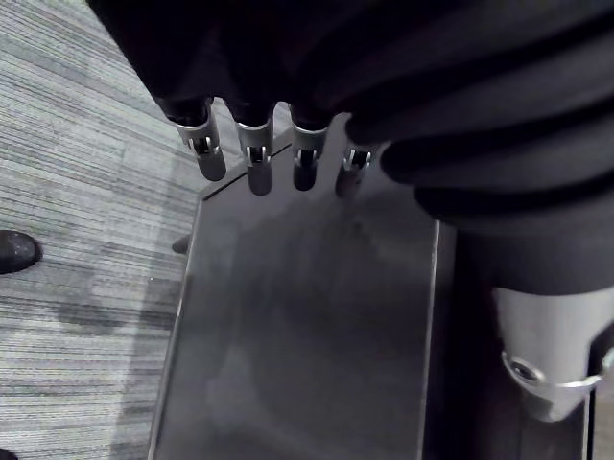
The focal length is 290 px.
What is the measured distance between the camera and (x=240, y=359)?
214mm

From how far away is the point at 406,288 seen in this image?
11.5 cm

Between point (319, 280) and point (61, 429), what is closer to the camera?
point (319, 280)

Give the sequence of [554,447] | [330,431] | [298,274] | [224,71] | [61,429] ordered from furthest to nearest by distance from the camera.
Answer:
[61,429]
[298,274]
[330,431]
[554,447]
[224,71]

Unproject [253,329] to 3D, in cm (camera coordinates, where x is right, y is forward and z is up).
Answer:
(-4.4, 20.8, -6.7)

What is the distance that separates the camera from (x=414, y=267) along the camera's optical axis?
0.116 metres

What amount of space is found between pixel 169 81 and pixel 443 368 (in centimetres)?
12.0

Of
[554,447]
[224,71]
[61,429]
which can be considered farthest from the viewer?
[61,429]

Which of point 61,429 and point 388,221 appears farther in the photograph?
point 61,429

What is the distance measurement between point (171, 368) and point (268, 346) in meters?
0.216

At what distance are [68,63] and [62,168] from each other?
0.192m

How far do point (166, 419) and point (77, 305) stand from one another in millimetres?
321

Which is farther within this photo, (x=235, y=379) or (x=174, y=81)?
(x=235, y=379)

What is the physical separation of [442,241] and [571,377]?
5.8 cm

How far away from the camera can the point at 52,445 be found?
0.463 m

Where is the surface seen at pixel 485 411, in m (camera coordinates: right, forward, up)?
(0.062, 0.103, -0.063)

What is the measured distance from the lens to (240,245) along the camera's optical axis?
25.9 cm

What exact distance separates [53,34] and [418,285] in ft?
2.434

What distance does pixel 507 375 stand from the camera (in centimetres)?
10.0

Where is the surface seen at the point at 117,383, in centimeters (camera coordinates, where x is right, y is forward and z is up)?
(-36.2, 52.5, -27.1)

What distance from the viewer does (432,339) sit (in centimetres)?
10.3

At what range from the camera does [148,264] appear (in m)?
0.568

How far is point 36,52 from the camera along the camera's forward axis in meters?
0.486
